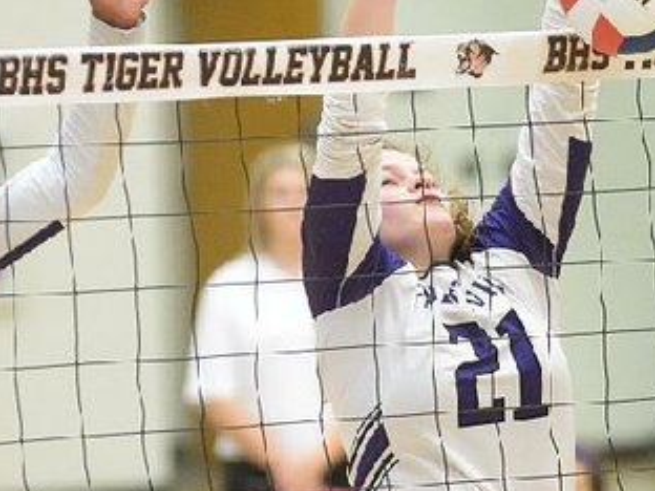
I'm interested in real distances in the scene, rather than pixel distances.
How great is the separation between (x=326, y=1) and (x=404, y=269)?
18.4 m

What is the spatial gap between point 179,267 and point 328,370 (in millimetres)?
19101

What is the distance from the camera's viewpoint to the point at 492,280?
25.4ft

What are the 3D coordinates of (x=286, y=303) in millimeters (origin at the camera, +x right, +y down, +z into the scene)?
(-125, 176, 12914)

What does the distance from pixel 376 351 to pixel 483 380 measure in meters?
0.22

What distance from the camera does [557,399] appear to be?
7.55 meters

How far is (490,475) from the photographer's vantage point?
746cm

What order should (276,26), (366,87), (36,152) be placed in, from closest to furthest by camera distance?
(366,87), (36,152), (276,26)

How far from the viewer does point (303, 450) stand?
12784mm

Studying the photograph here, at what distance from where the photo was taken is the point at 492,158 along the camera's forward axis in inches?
931

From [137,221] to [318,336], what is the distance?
58.3 feet

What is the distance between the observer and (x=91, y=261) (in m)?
24.5

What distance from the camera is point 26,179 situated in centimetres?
768

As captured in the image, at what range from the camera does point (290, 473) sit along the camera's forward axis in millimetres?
12728

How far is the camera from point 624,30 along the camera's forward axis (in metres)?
7.28

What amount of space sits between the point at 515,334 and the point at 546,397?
0.41ft

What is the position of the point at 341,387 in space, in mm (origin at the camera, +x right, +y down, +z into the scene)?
(24, 254, 7594)

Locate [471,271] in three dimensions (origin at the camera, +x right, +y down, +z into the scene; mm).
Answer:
(264, 48, 7788)

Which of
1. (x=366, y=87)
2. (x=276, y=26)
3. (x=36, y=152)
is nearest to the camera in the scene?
(x=366, y=87)

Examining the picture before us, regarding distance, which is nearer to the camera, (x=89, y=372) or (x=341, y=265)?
(x=341, y=265)

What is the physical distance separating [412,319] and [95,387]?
53.4ft

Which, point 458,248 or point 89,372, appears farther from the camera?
point 89,372
